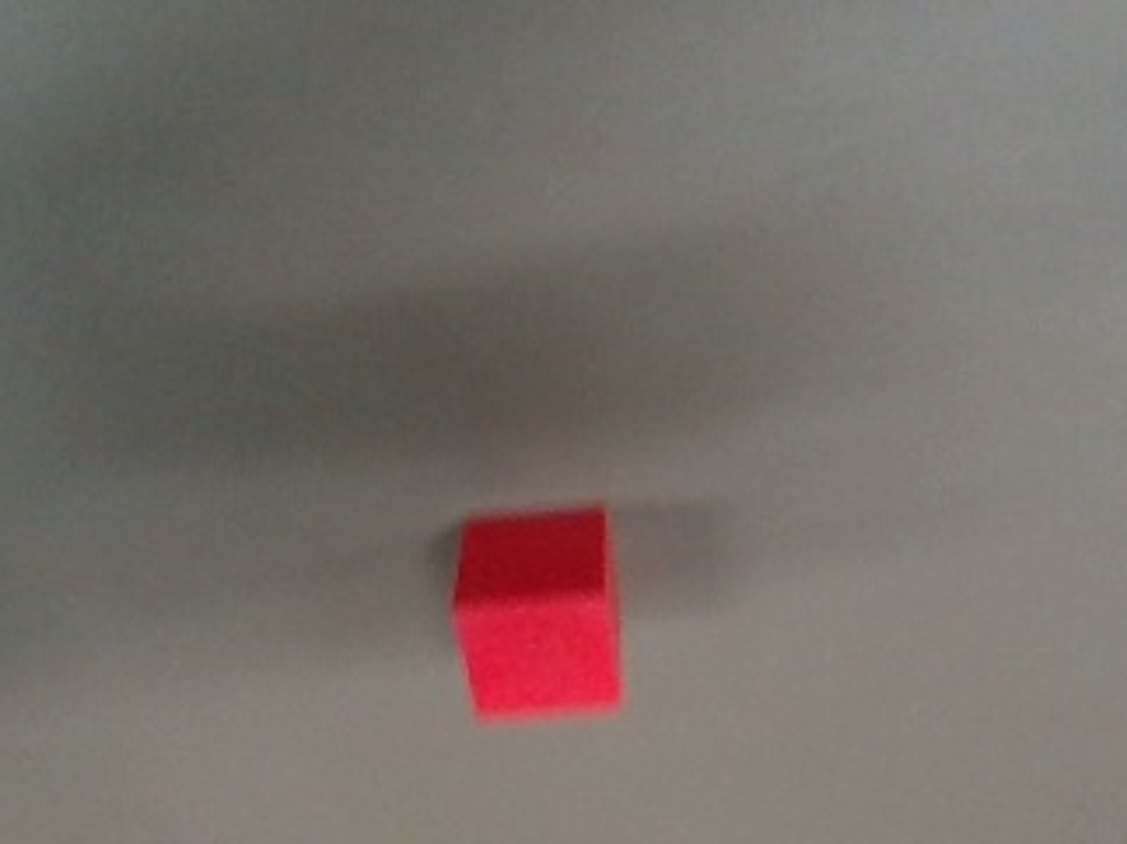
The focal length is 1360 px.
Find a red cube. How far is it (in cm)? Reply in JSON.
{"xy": [540, 611], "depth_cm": 30.3}
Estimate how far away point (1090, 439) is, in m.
0.31
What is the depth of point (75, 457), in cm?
31.8
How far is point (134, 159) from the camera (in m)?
0.27
